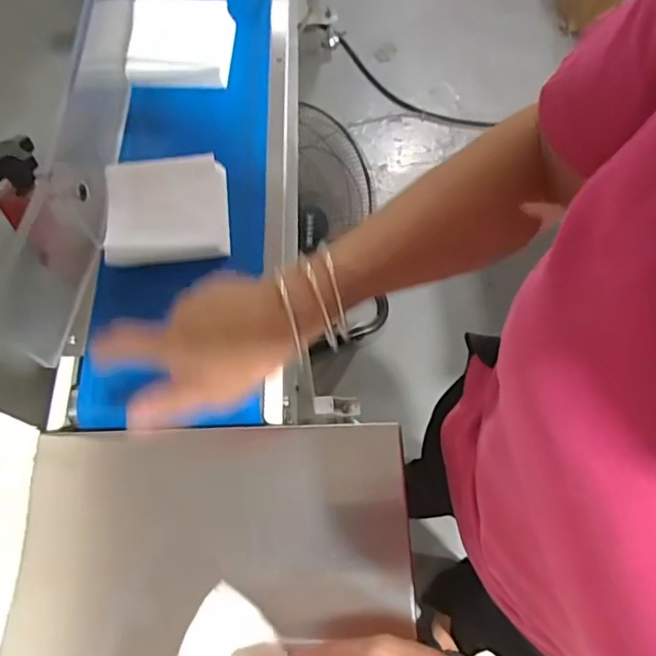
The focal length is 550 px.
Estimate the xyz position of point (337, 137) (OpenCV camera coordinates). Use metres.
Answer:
(0.021, -0.401, 1.156)

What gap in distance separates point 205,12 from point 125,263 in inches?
12.07

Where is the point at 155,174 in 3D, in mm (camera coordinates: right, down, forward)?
(-159, -142, 507)

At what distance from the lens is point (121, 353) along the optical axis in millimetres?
366

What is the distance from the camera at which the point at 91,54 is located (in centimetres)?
57.5

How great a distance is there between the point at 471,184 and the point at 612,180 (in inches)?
6.25

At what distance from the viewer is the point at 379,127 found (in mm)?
1648

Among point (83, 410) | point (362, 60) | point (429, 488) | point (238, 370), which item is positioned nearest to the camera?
point (238, 370)

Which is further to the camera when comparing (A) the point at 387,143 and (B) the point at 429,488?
(A) the point at 387,143

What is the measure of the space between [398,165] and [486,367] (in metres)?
1.213

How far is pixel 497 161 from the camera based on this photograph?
1.187 ft

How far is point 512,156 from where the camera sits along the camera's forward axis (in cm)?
36.1

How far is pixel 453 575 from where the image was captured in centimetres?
112.2

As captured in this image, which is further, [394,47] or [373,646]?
[394,47]

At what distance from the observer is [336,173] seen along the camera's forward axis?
1.142m

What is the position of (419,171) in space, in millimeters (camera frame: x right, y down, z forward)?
(263, -451, 1582)

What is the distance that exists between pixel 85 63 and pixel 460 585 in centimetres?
108.3

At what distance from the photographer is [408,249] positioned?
0.350 metres

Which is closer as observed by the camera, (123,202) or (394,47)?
(123,202)

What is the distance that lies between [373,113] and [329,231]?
73.1 cm

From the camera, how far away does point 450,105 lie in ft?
5.677

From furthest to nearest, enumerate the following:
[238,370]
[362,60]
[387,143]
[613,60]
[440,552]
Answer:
1. [362,60]
2. [387,143]
3. [440,552]
4. [238,370]
5. [613,60]

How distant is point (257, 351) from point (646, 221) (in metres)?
0.216
